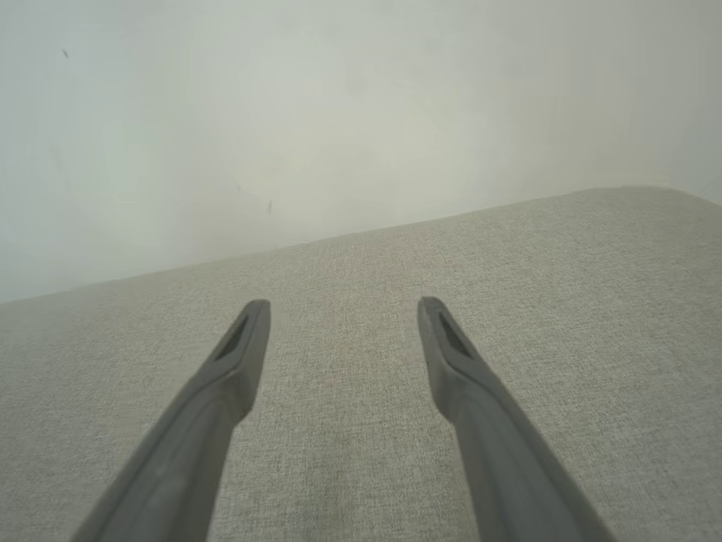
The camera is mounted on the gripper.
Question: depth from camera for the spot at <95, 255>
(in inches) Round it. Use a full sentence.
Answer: The depth of the spot at <95, 255> is 23 inches.

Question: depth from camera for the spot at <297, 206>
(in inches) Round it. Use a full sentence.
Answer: The depth of the spot at <297, 206> is 21 inches.

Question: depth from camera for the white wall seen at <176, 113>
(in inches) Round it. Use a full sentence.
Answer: The depth of the white wall seen at <176, 113> is 19 inches.

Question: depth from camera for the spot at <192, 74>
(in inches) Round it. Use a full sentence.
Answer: The depth of the spot at <192, 74> is 19 inches.

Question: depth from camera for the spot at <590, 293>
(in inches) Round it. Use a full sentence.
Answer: The depth of the spot at <590, 293> is 9 inches.

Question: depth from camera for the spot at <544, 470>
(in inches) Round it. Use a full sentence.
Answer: The depth of the spot at <544, 470> is 2 inches.

